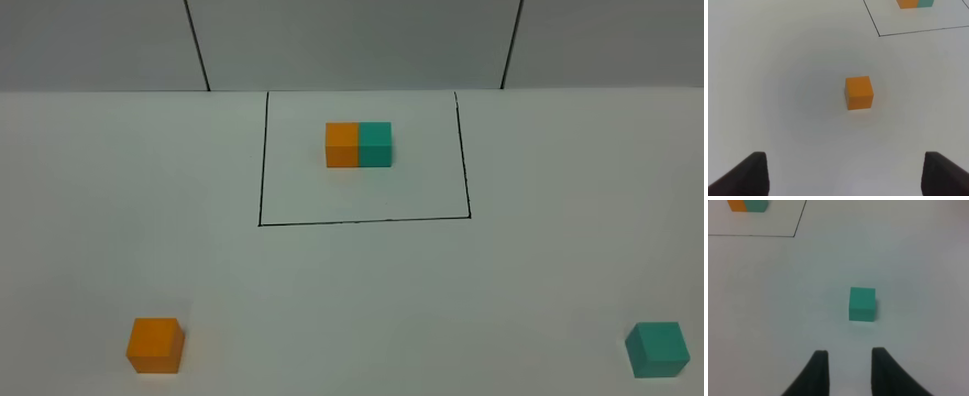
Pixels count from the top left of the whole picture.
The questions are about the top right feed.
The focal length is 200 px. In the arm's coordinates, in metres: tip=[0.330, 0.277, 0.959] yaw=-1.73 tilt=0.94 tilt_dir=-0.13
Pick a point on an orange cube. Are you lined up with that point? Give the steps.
Orange cube: pixel (859, 92)
Spot straight below the gripper: (843, 193)
Error right in the image ≈ 0.025 m
Error up in the image ≈ 0.135 m
Image right, in the arm's axes = (cos(yaw), sin(yaw)) = (cos(-1.73), sin(-1.73)) = (-0.159, -0.987)
Image up, in the arm's axes = (-sin(yaw), cos(yaw)) = (0.987, -0.159)
Move = error right · image right + error up · image up = 0.025 · (-0.159, -0.987) + 0.135 · (0.987, -0.159) = (0.129, -0.046) m
Target = tip + move = (0.330, 0.277) + (0.129, -0.046) = (0.459, 0.231) m
Length of the move = √(0.129² + (-0.046)²) = 0.137 m
Lined up (within 0.02 m)? 0.137 ≥ 0.02, so no
